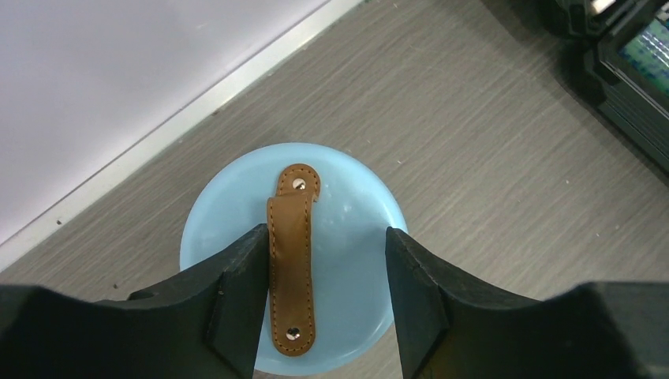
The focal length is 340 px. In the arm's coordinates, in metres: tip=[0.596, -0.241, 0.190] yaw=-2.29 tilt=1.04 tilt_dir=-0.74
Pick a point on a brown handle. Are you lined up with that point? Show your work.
Brown handle: pixel (290, 261)
Spot straight below the gripper: (328, 233)
Gap right in the image ≈ -0.016 m
Gap up in the image ≈ -0.013 m
Image right, in the arm's axes = (cos(yaw), sin(yaw)) = (cos(-2.29), sin(-2.29)) = (-0.659, -0.752)
Image up, in the arm's axes = (-sin(yaw), cos(yaw)) = (0.752, -0.659)
Move = gap right * image right + gap up * image up = -0.016 * (-0.659, -0.752) + (-0.013) * (0.752, -0.659) = (0.001, 0.021) m
New position = tip + move = (0.596, -0.241) + (0.001, 0.021) = (0.597, -0.220) m
Distance to move = sqrt(0.001^2 + 0.021^2) = 0.021 m
Lined up (within 0.02 m)? 0.021 >= 0.02, so no
